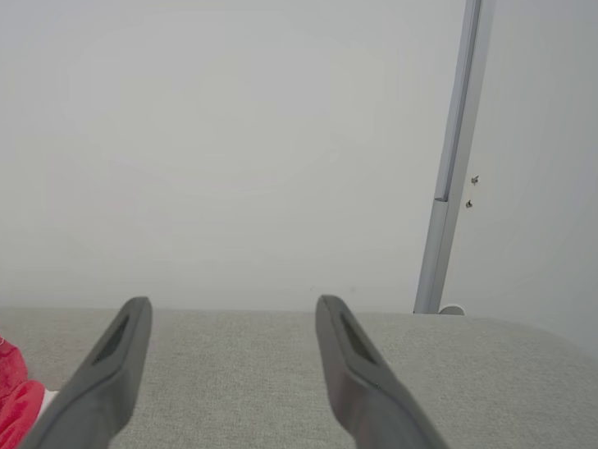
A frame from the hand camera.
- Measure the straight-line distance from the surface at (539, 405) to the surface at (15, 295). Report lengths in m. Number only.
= 0.700
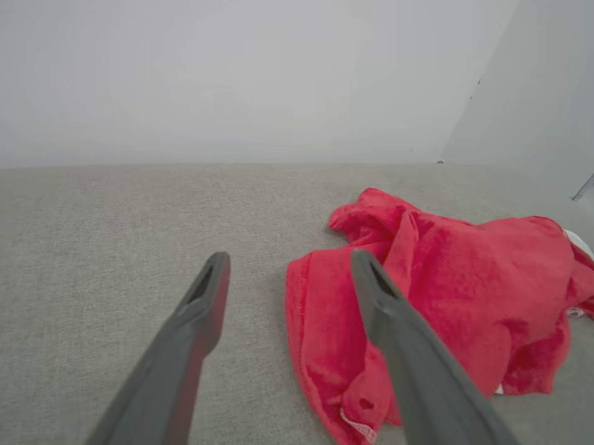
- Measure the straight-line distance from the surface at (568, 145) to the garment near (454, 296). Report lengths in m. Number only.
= 1.256
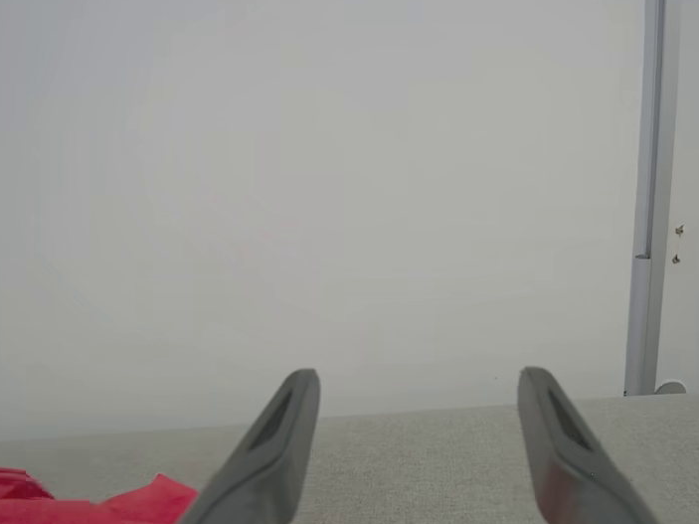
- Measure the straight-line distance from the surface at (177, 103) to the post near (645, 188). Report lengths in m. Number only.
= 0.572
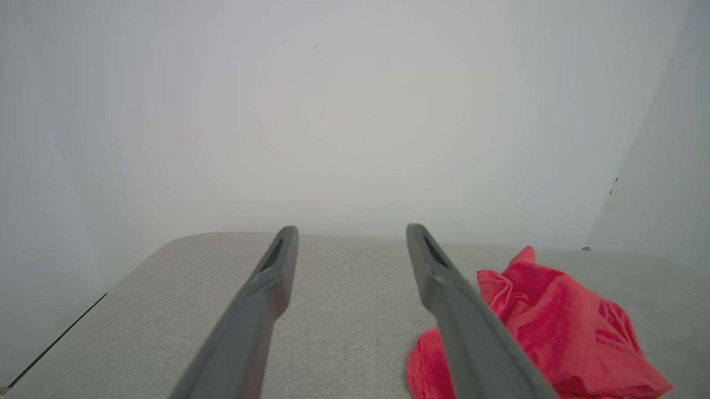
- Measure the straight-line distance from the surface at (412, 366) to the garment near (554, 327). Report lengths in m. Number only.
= 0.132
